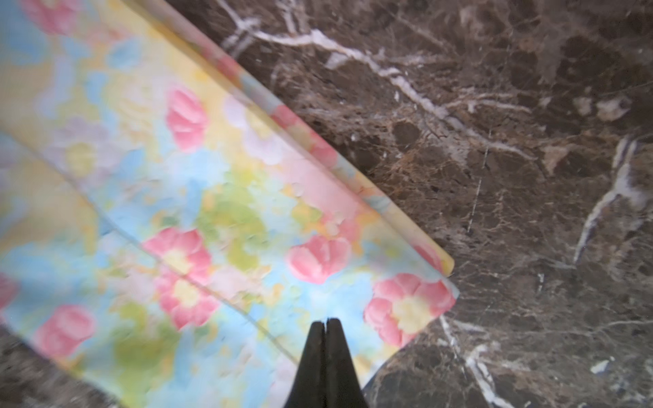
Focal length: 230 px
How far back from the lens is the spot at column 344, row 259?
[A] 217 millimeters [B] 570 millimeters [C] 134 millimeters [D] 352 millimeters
C
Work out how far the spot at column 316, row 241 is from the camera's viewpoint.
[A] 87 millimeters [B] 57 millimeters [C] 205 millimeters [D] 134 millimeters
D
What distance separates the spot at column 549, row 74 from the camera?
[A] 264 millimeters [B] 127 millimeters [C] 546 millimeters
B
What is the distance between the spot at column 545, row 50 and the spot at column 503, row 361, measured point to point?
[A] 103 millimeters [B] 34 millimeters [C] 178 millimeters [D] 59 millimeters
C
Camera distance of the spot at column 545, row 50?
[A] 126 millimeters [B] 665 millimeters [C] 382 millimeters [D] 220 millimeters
A
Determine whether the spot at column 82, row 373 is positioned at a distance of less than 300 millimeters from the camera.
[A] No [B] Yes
B
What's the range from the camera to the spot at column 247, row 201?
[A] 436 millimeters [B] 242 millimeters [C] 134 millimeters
C
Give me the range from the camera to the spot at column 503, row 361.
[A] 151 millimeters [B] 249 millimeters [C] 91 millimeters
A
